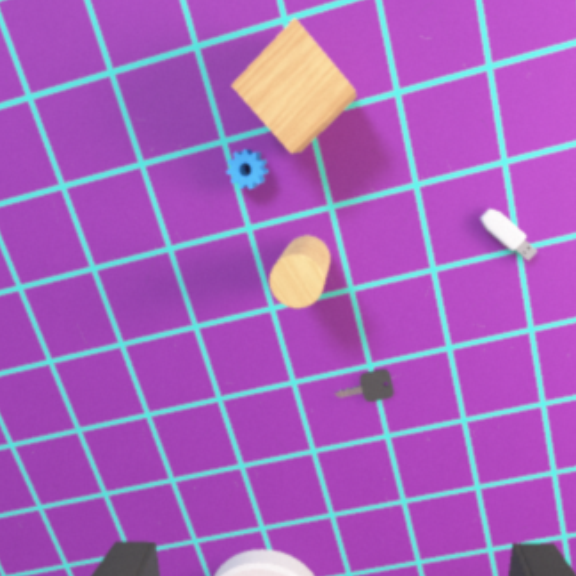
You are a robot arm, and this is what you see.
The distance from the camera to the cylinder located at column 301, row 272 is 36.0 cm.
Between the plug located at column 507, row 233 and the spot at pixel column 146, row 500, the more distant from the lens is the spot at pixel column 146, row 500.
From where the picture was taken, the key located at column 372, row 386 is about 44.5 cm away.
